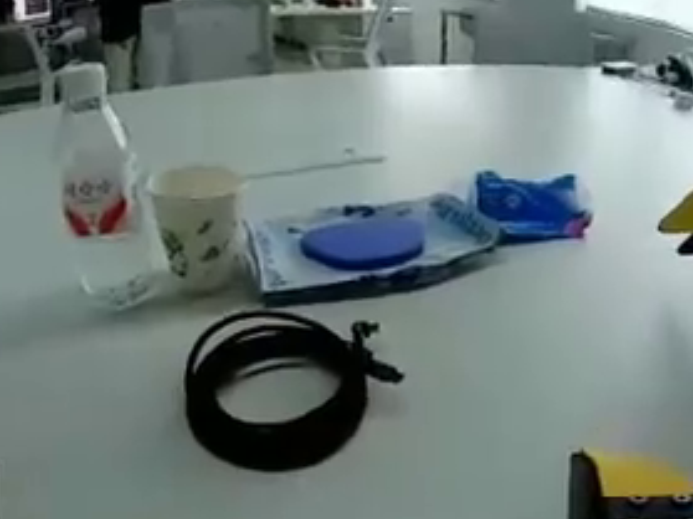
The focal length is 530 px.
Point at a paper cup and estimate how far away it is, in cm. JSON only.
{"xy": [197, 229], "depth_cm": 36.7}
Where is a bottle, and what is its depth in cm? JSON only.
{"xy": [95, 185], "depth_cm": 33.3}
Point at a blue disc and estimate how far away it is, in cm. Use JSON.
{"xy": [358, 247], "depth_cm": 42.7}
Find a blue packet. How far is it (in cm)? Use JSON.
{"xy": [532, 204], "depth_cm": 47.9}
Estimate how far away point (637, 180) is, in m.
0.578
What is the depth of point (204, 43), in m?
1.715
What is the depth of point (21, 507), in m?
0.220
